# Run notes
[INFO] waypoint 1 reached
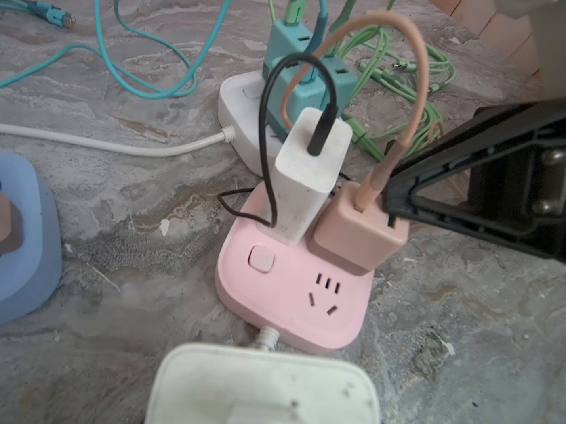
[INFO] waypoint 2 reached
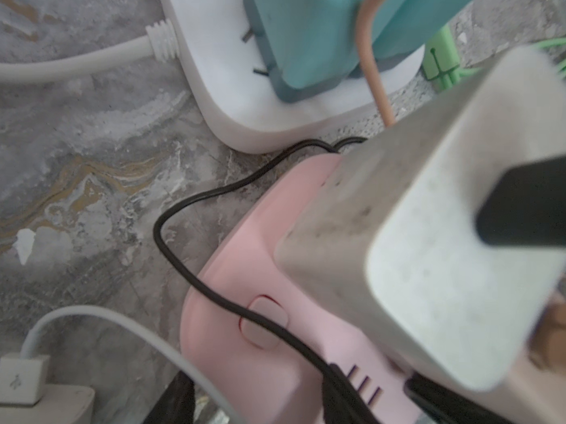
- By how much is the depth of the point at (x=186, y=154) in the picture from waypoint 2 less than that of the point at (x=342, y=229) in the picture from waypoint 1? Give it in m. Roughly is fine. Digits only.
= 0.03
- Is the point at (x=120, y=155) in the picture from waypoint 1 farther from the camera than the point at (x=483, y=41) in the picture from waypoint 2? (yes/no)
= yes
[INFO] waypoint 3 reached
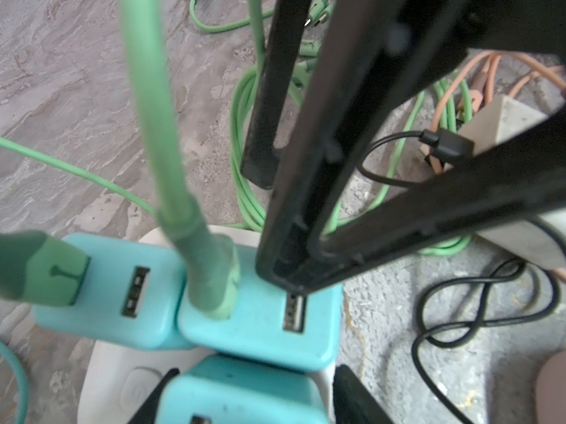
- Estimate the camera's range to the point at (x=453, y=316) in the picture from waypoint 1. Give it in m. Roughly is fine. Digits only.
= 0.22
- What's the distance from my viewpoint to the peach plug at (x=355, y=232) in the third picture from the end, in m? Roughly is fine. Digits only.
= 0.15
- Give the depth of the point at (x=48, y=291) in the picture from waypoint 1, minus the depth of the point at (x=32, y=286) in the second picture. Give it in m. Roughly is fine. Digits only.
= 0.05
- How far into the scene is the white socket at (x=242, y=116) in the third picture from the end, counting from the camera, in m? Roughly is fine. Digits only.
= 0.23
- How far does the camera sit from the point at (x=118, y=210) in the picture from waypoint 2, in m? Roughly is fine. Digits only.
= 0.11
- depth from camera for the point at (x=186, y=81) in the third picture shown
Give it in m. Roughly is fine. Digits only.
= 0.20
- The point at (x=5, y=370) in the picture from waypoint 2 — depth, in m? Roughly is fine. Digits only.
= 0.08
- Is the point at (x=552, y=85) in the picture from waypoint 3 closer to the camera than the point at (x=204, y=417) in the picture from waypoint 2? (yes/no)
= no
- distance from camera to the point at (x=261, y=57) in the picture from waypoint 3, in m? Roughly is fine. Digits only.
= 0.09
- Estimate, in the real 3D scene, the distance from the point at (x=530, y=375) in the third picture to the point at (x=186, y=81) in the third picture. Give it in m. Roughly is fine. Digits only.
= 0.25
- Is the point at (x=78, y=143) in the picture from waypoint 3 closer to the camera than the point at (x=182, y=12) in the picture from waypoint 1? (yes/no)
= yes
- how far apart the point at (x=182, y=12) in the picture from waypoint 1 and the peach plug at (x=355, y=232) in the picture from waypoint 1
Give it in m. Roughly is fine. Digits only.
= 0.35
